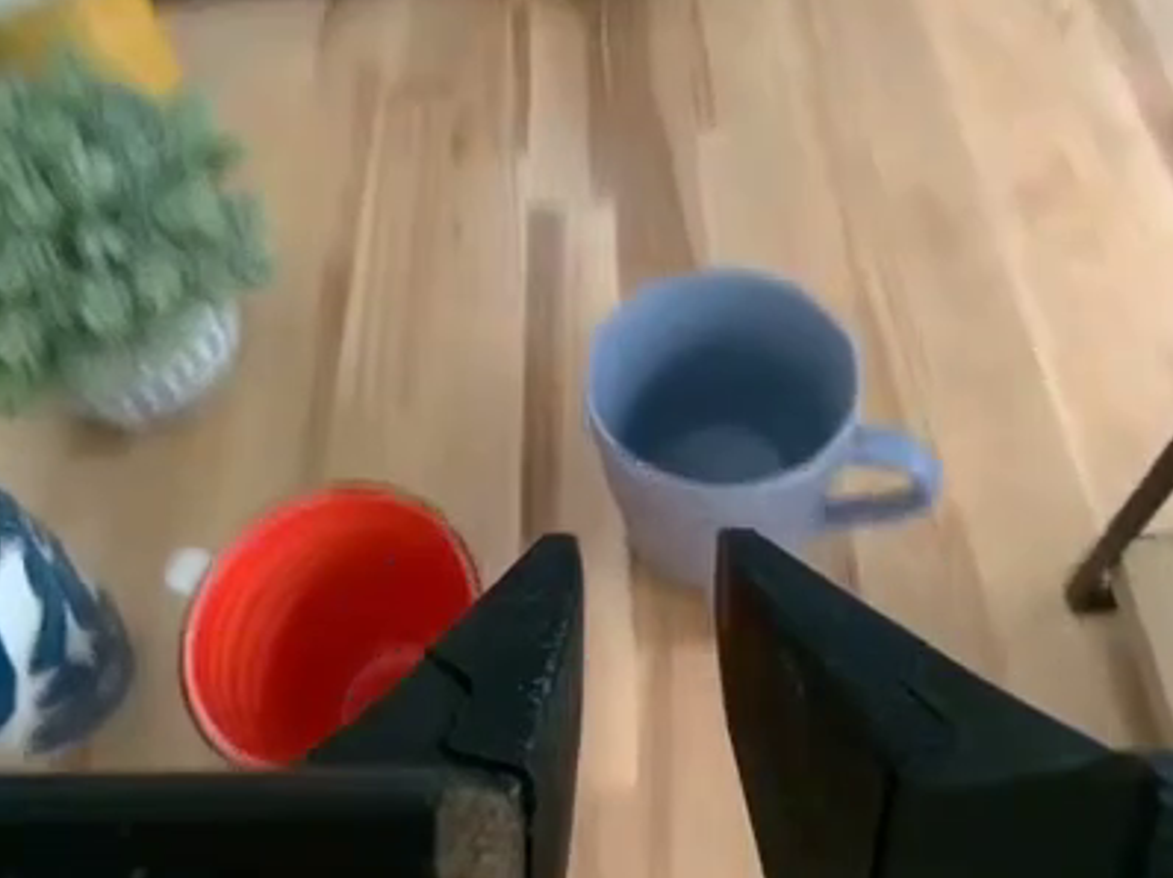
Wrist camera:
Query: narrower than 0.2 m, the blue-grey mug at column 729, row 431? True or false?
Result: True
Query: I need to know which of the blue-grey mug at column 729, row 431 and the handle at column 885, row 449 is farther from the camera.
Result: Probably the blue-grey mug.
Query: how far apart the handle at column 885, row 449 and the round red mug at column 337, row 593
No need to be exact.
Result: Around 0.18 m.
